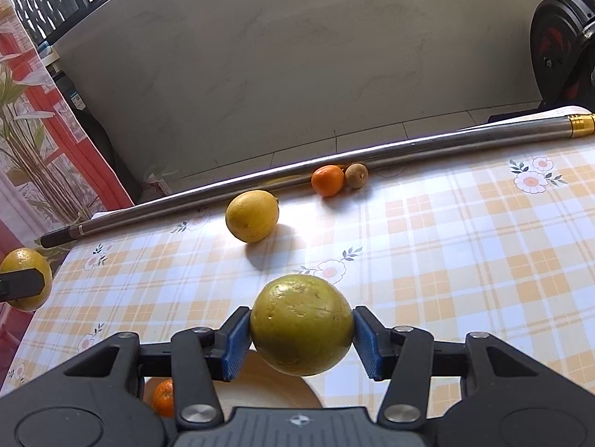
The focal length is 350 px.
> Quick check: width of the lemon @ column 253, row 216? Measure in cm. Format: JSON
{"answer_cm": 6.2}
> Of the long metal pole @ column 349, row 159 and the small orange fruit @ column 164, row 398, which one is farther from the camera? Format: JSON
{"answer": "long metal pole"}
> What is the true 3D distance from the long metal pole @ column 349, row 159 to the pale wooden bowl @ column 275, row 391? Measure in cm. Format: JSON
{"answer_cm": 28.0}
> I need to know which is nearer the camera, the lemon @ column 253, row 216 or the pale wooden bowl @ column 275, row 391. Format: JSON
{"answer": "pale wooden bowl"}
